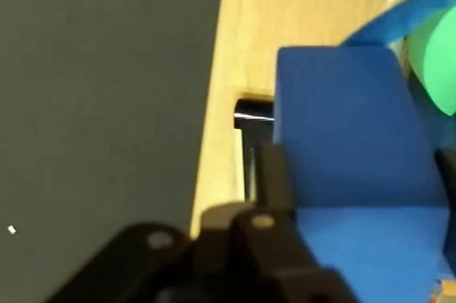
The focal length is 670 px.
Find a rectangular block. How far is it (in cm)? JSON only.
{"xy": [350, 130], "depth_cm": 17.2}
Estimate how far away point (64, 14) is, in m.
1.93
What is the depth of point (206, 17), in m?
1.71
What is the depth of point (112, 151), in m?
2.02
